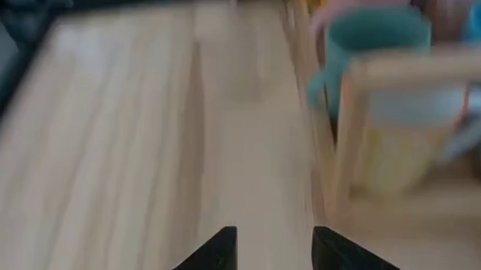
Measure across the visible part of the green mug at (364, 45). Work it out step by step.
Actual span ≈ 12.5 cm
Edge pixels: (307, 90), (413, 9)
Span in pixels = √((413 − 307)² + (90 − 9)²) = 133 px
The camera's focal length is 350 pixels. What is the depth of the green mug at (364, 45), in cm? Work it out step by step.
Distance from the camera = focal length × actual span / span in pixels = 350 × 12.5 / 133 = 32.9 cm
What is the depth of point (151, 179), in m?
0.370
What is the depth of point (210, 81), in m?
0.455
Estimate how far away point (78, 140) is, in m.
0.418
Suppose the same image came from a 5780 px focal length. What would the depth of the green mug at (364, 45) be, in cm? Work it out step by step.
Distance from the camera = focal length × actual span / span in pixels = 5780 × 12.5 / 133 = 543.2 cm
